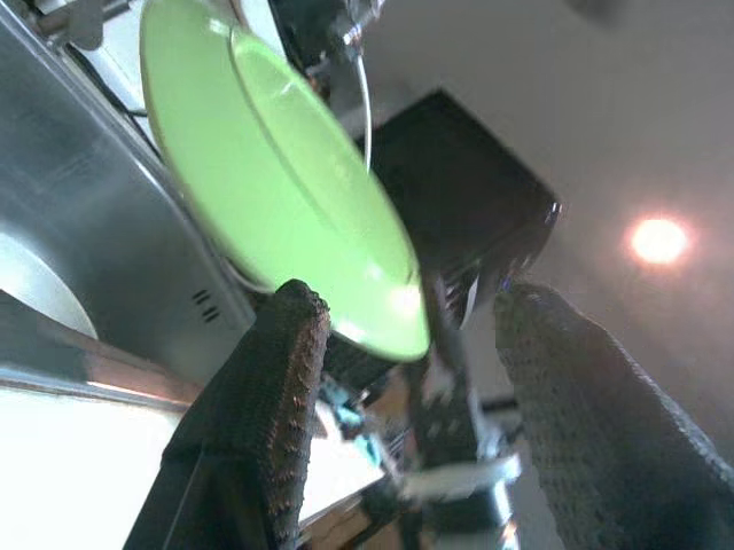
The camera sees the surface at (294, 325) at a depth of 8 centimetres.
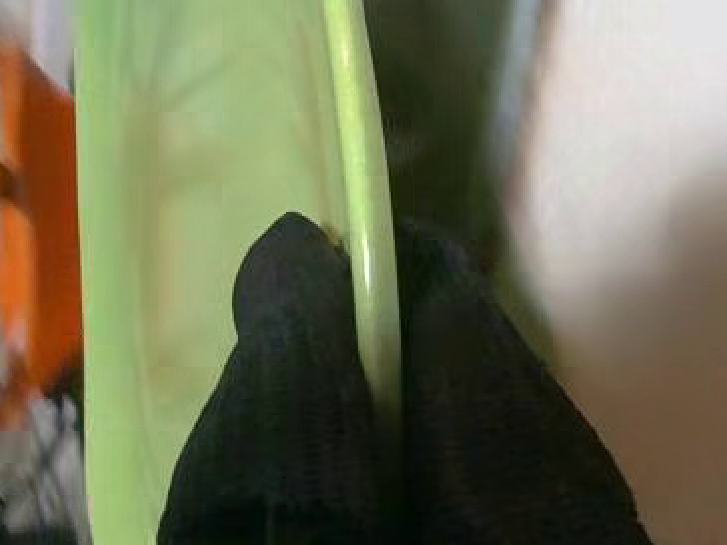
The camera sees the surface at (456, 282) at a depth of 8 centimetres.
